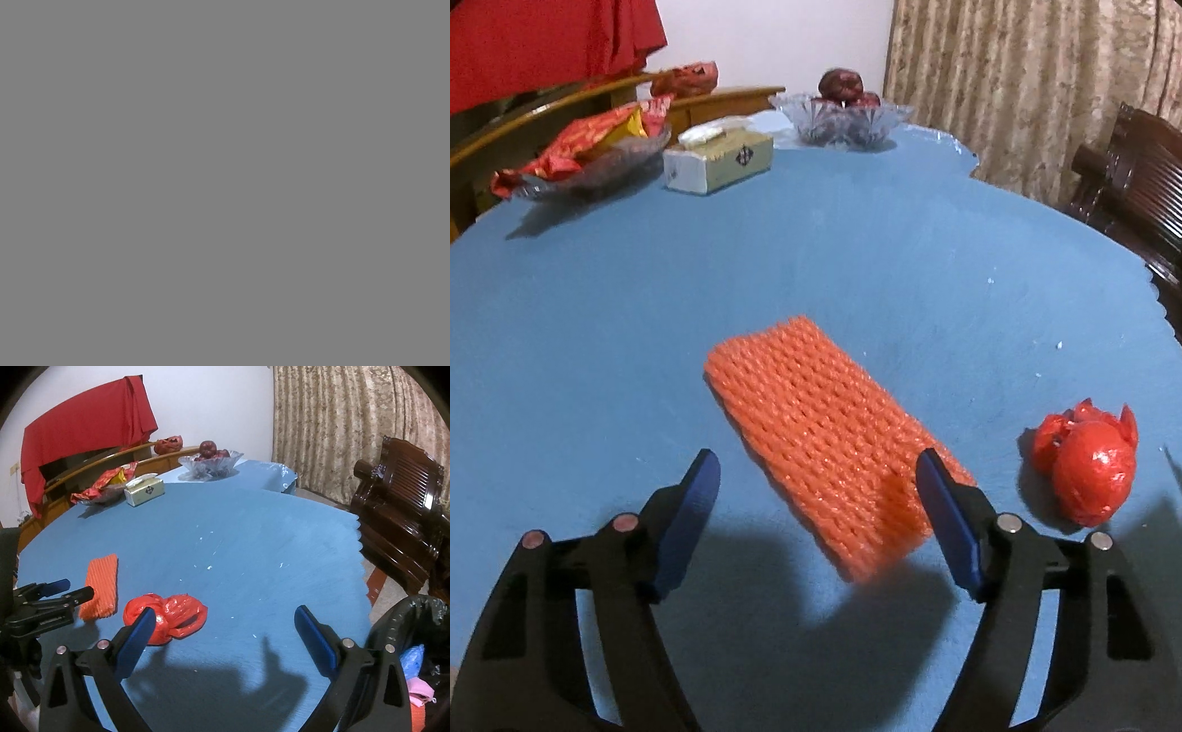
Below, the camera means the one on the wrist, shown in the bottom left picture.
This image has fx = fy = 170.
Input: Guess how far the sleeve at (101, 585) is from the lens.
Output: 209mm
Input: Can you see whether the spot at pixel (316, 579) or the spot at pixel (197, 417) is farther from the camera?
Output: the spot at pixel (197, 417)
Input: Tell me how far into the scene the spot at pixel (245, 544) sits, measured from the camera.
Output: 283mm
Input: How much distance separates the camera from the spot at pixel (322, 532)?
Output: 296mm
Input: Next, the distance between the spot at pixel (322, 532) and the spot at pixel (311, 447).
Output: 2037mm
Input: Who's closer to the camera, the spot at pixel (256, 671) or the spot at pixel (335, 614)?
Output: the spot at pixel (256, 671)
